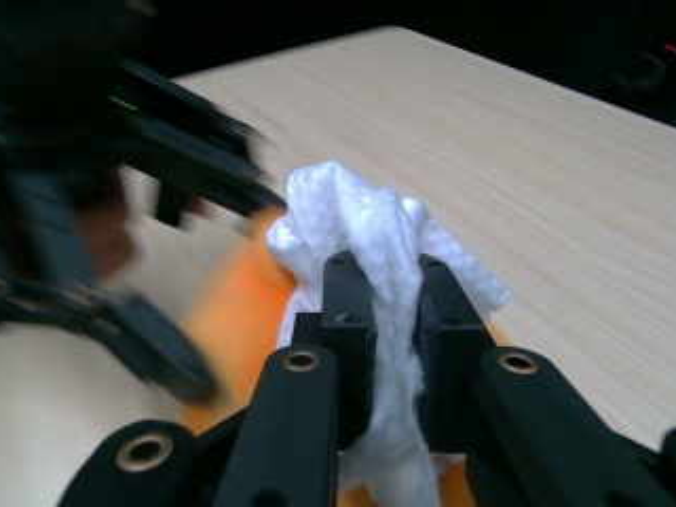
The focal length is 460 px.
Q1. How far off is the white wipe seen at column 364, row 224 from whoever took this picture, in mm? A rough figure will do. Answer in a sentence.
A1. The distance between the lens and the white wipe seen at column 364, row 224 is 97 mm.

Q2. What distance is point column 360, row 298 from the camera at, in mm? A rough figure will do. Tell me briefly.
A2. Point column 360, row 298 is at a depth of 81 mm.

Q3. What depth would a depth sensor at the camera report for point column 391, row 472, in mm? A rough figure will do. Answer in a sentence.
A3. The camera is separated from point column 391, row 472 by 78 mm.

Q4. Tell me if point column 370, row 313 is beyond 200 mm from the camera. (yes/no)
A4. no

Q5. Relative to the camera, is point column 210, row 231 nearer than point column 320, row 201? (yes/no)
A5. no

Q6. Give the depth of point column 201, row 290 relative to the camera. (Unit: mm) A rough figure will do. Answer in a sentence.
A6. The camera sees point column 201, row 290 at a depth of 285 mm.

